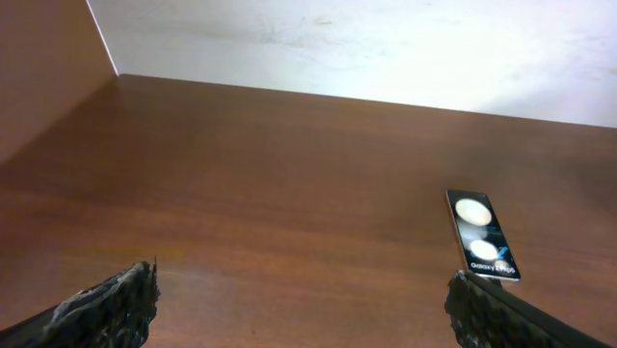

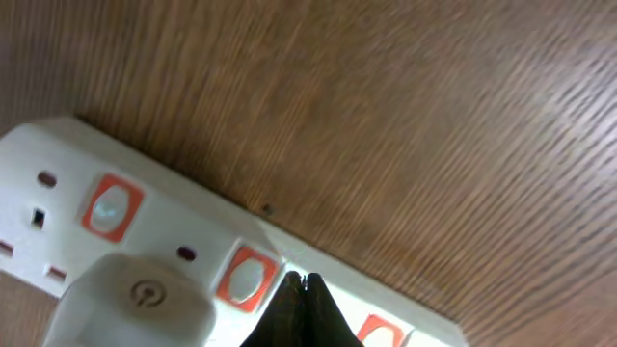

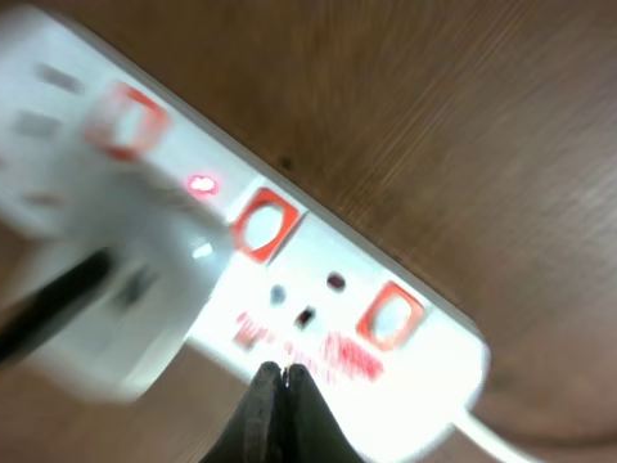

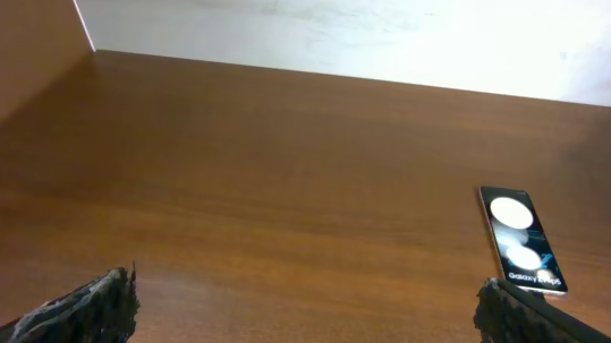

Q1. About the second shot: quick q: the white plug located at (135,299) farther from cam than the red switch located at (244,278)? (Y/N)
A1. N

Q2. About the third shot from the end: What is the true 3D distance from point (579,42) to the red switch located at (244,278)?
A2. roughly 13.4 cm

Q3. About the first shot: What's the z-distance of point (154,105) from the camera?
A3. roughly 69.2 cm

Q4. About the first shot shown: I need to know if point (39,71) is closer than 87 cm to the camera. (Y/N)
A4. Y

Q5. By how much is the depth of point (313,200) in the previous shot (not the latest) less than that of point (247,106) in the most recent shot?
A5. 51.7 cm

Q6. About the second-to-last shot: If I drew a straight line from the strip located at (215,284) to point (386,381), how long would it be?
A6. roughly 7.2 cm

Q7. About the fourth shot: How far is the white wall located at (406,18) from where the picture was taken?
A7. roughly 68.1 cm

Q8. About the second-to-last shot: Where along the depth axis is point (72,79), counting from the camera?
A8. roughly 12.6 cm

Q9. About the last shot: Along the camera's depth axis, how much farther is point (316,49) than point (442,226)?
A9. roughly 25.7 cm

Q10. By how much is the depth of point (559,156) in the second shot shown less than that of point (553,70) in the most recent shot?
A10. 59.8 cm

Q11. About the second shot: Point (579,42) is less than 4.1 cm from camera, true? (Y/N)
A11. N

